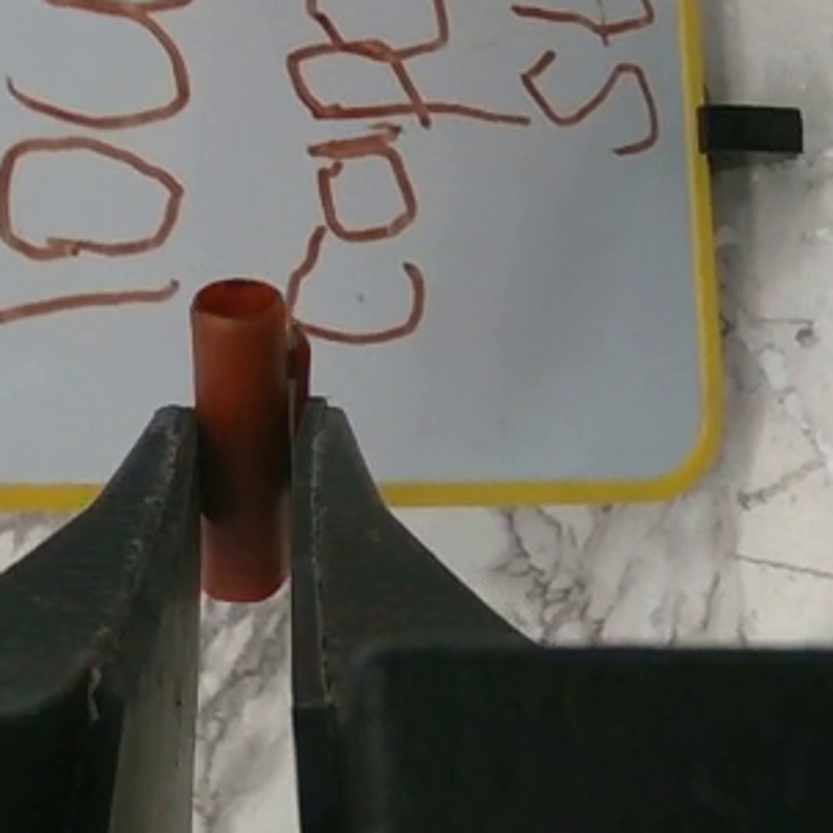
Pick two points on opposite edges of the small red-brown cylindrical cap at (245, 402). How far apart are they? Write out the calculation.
True size ≈ 4.0 cm
Opposite edges: (239, 280), (255, 599)
Size in the image = √((255 − 239)² + (599 − 280)²) = 319 px
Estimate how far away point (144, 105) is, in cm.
28.0
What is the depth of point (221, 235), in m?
0.281
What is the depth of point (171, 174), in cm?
28.0
